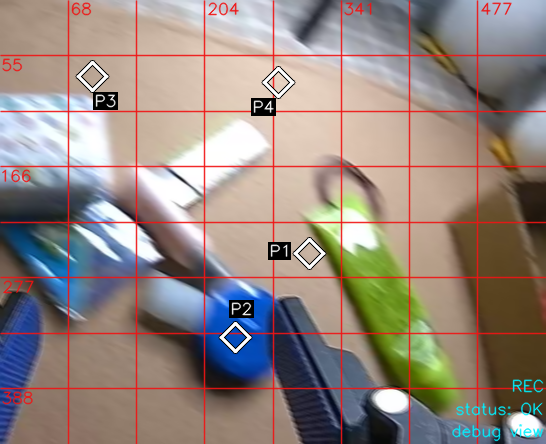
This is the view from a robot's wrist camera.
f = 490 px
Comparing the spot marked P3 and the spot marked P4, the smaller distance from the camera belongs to the spot marked P3.
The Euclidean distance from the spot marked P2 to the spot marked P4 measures 19.7 centimetres.
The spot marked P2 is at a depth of 23.6 centimetres.
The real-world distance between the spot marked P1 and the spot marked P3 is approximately 17.0 centimetres.
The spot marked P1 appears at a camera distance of 29.9 centimetres.
